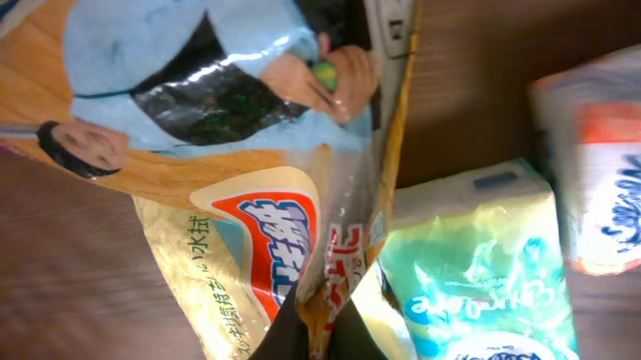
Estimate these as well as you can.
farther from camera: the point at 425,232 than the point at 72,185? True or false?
False.
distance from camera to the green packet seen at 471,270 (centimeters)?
Around 10.1 centimetres.
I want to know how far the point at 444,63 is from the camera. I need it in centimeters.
Around 10.2 centimetres.
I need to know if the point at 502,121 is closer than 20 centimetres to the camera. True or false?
True.
